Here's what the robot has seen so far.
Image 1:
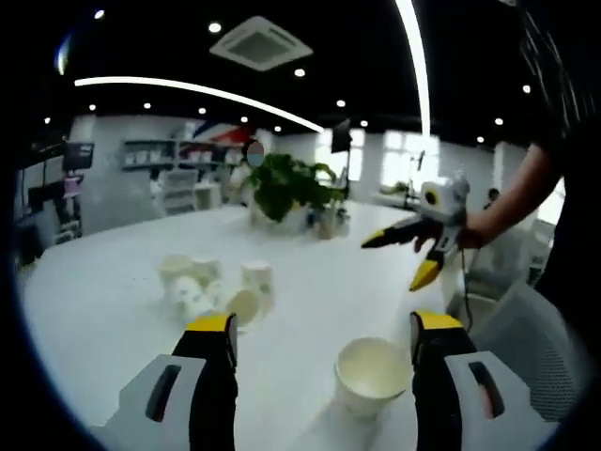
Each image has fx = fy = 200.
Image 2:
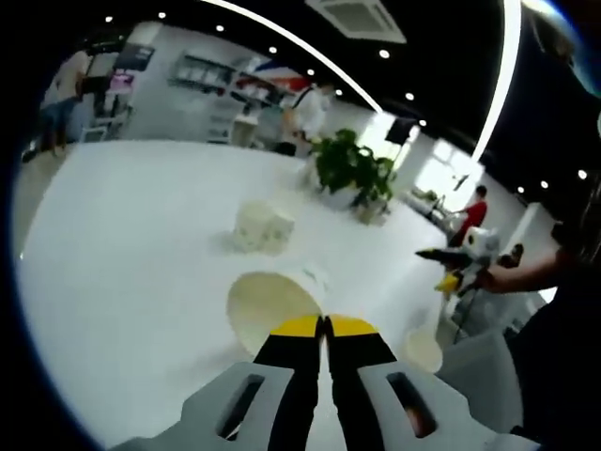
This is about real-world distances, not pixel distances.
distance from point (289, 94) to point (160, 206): 593.8 cm
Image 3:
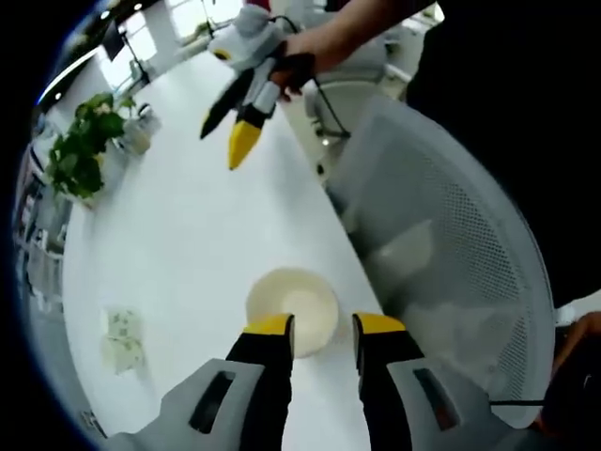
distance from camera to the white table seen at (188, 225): 28.4 cm
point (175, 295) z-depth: 24.1 cm
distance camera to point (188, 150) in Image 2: 65.7 cm
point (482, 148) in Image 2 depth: 305.4 cm
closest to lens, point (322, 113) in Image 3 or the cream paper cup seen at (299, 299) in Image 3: The cream paper cup seen at (299, 299) in Image 3
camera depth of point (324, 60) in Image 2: 297.4 cm
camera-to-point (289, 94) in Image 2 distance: 482.0 cm
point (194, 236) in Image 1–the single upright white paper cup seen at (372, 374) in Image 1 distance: 71.1 cm
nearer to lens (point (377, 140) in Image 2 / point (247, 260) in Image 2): Point (247, 260) in Image 2
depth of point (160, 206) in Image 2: 34.1 cm
